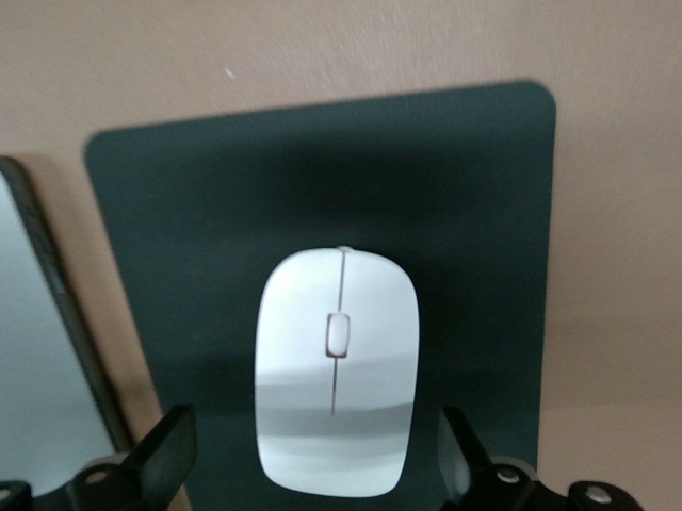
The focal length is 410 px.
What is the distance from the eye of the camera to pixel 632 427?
173mm

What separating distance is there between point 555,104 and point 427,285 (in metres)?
0.074

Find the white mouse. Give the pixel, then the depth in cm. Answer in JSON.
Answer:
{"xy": [338, 373], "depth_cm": 15.1}

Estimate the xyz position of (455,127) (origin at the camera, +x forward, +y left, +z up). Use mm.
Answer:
(136, -37, 44)

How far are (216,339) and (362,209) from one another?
8.0 centimetres

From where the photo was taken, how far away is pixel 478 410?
0.570ft

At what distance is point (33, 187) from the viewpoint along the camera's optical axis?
0.492ft

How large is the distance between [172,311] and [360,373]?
7.9cm

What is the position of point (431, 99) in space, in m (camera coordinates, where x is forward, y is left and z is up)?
(0.134, -0.028, 0.052)

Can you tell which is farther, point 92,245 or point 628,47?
point 92,245

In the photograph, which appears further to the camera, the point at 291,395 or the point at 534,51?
the point at 291,395

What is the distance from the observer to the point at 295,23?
0.421 feet

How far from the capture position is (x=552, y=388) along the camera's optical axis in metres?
0.168

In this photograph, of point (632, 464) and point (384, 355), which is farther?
point (632, 464)

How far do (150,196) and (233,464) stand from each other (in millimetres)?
126

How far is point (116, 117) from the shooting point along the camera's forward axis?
14.0cm

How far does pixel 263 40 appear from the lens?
130 mm

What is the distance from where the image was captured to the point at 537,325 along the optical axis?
0.159m
